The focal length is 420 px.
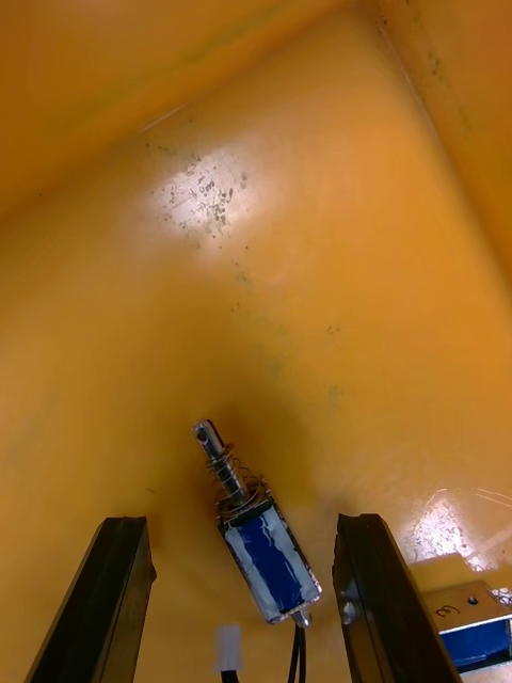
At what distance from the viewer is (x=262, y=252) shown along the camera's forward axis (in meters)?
0.11

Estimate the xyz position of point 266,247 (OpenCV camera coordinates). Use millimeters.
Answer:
(5, -22, 108)

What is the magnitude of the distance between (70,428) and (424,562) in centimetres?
10.8

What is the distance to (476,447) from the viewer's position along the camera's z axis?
4.75 inches

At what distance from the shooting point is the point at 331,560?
4.68 inches

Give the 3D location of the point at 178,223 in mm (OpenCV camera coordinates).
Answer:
(-17, -27, 105)

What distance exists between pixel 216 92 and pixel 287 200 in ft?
0.10

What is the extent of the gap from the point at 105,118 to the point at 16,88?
0.02 metres

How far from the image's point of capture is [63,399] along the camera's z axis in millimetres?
105

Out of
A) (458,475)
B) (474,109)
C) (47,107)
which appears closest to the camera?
(47,107)

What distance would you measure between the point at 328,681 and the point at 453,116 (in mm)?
161

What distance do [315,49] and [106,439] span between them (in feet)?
0.37

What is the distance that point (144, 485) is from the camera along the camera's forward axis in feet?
0.36

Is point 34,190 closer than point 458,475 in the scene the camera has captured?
Yes

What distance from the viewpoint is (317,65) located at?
0.343 ft

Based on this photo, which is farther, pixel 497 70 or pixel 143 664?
pixel 143 664

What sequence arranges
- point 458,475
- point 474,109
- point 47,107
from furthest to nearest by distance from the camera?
point 458,475
point 474,109
point 47,107

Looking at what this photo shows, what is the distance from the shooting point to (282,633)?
0.392 ft

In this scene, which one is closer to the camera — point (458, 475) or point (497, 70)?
point (497, 70)

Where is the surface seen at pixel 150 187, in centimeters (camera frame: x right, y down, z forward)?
(-2.3, -3.5, 10.3)

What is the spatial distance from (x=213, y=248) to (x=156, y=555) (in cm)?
8.3

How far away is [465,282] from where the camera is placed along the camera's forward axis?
0.378ft

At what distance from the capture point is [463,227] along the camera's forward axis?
11.3 cm
